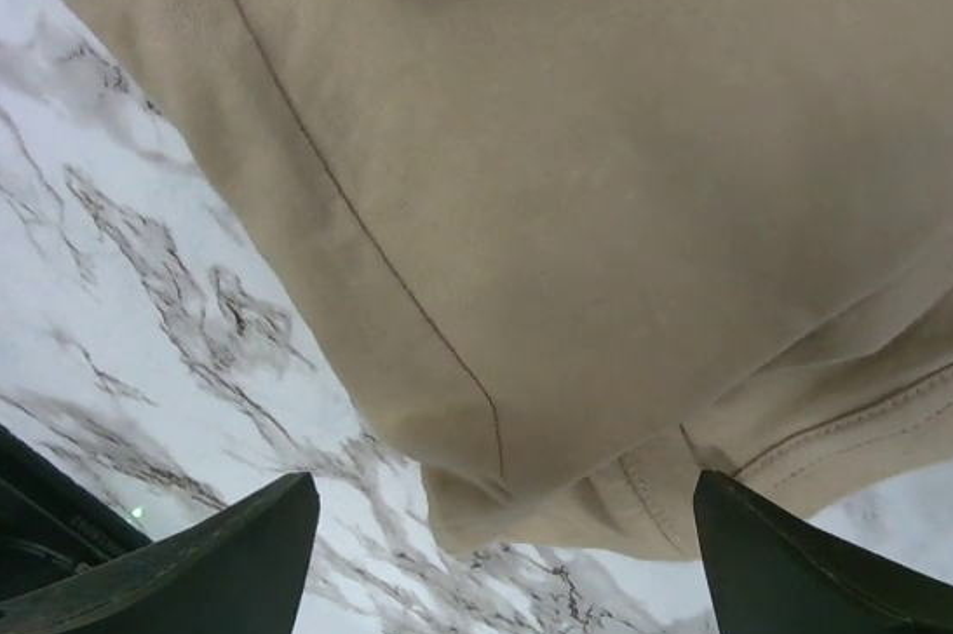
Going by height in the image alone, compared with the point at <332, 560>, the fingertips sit higher.
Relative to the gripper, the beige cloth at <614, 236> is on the right.
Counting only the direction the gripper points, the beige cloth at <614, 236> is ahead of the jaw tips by 3.6 centimetres.
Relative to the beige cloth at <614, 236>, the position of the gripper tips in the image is lower.
